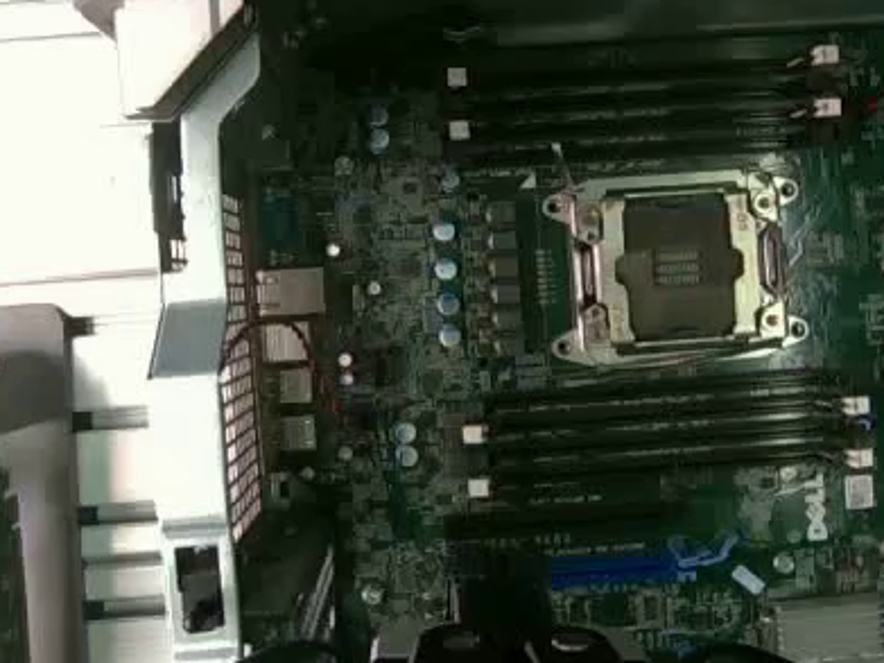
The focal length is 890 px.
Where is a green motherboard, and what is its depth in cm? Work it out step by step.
Location: (792, 476)
Endpoints: (623, 49), (661, 654)
Span in the image = √((661 − 623)² + (654 − 49)²) = 606 px
True span ≈ 24.3 cm
Depth = focal length × true span ÷ span in the image = 890 × 24.3 ÷ 606 = 35.7 cm
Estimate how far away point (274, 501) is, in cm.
32.8
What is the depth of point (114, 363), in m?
0.370
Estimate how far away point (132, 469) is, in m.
0.369
